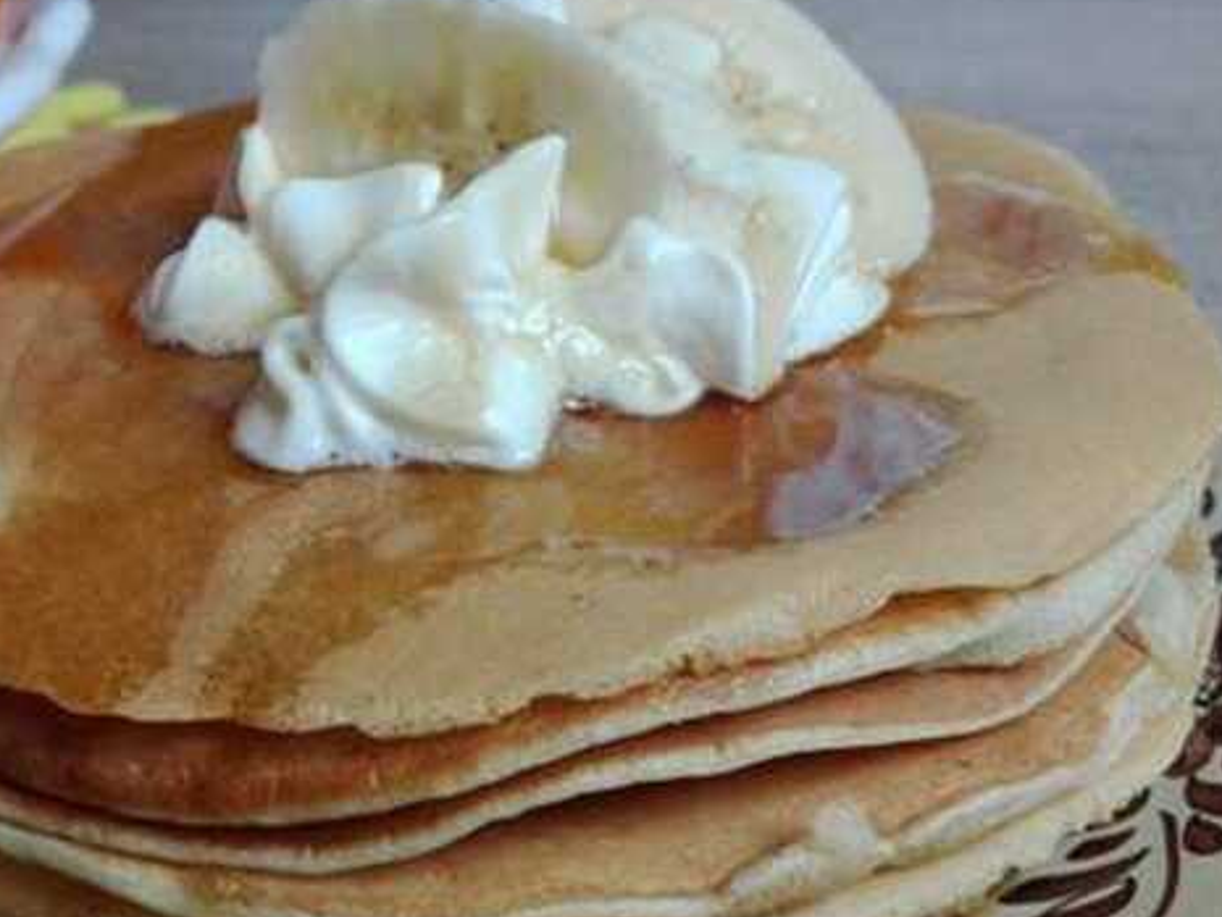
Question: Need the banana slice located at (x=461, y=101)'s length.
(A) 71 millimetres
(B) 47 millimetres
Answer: (B)

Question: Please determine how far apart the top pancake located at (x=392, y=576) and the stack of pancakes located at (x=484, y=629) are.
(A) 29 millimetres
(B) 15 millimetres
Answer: (B)

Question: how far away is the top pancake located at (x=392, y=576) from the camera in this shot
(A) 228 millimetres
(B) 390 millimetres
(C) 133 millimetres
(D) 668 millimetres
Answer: (B)

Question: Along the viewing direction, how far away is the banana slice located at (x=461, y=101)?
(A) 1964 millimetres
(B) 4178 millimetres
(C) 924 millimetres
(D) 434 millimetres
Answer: (D)

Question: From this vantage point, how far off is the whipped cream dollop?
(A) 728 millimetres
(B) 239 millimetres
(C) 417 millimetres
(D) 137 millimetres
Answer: (C)

